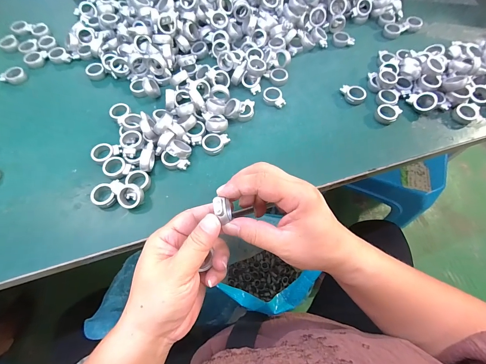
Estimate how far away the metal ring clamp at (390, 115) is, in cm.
32.7
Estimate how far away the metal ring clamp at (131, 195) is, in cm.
27.4
